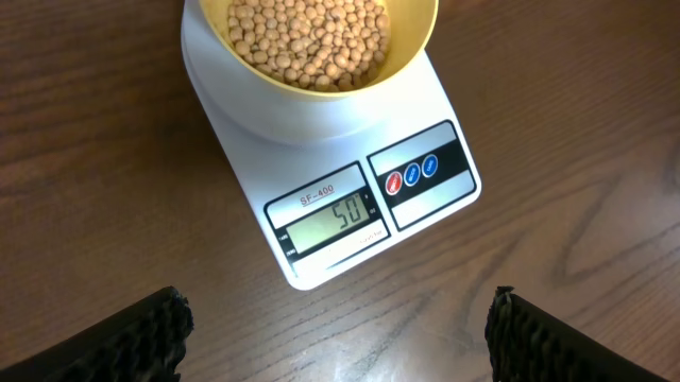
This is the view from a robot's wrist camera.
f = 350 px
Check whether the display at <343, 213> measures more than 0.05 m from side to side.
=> No.
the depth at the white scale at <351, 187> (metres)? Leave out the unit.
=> 0.225
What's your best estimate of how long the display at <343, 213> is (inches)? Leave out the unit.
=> 2.0
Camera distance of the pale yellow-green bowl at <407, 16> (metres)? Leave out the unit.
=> 0.200
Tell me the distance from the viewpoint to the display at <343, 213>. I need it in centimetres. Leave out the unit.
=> 22.5
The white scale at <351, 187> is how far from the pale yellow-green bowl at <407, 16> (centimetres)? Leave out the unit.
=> 10.8
